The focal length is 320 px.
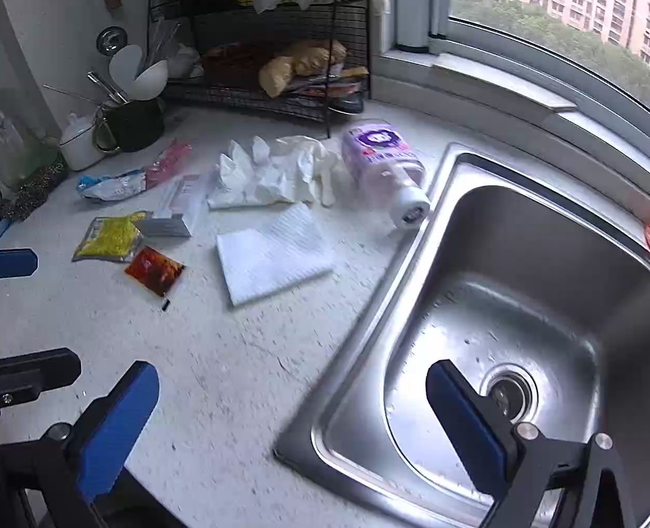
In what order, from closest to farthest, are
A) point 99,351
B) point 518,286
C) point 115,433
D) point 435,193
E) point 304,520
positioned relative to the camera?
point 115,433 → point 304,520 → point 99,351 → point 435,193 → point 518,286

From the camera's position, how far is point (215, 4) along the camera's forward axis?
1.207 ft

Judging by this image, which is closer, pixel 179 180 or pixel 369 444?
pixel 369 444

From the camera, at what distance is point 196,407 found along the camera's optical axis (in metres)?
0.212

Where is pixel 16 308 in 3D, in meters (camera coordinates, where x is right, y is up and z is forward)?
(-0.381, -0.054, 0.256)

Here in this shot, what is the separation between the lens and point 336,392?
8.56 inches

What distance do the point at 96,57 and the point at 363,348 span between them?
61.7 cm

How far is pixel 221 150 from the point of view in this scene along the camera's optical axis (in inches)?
15.95

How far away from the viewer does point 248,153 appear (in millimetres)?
395

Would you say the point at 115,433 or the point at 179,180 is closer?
the point at 115,433

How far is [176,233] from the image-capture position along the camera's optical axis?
0.313 m

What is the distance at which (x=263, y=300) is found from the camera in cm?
26.9

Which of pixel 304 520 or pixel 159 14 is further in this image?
pixel 159 14

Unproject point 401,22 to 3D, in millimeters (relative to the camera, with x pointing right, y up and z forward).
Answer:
(141, 402, 412)

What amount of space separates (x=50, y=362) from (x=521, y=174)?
0.504 metres

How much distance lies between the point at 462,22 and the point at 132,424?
0.636m

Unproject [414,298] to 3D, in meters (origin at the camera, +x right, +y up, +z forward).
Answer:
(0.079, -0.030, 0.271)

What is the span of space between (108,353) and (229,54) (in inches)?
19.48

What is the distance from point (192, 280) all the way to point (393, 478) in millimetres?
239

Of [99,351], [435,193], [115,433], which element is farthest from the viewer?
[435,193]

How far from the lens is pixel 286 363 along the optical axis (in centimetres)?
23.5

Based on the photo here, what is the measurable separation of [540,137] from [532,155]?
0.035 metres

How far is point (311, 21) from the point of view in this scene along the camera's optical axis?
405 millimetres
